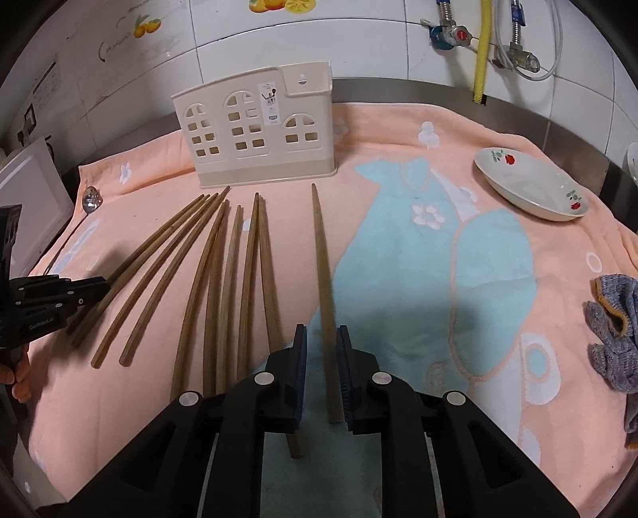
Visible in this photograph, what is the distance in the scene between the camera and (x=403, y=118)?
0.984 ft

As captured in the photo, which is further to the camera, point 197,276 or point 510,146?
point 510,146

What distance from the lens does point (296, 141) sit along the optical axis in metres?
0.252

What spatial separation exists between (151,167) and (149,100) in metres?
0.138

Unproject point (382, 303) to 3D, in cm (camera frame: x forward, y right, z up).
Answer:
(15.4, 4.2, -2.1)

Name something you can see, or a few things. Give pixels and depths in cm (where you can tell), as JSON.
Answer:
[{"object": "flowered white plate", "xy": [530, 187]}, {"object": "holder", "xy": [255, 139], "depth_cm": 24.8}, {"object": "chopstick", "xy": [249, 279], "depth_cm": 17.7}, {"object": "crumpled grey cloth", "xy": [614, 330]}]

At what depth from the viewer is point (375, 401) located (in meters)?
0.071

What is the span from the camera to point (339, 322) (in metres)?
0.148

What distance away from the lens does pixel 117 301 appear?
0.174 metres

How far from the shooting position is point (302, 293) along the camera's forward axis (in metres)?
0.167

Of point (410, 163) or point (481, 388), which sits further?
point (410, 163)

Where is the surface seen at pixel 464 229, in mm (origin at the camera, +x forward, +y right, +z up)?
(199, 137, 39)

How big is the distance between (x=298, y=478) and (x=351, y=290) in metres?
0.121

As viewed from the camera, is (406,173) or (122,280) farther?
(406,173)

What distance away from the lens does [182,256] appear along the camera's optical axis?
0.671ft

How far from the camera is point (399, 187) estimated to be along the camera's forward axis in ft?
0.844

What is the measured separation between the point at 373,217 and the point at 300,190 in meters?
0.095
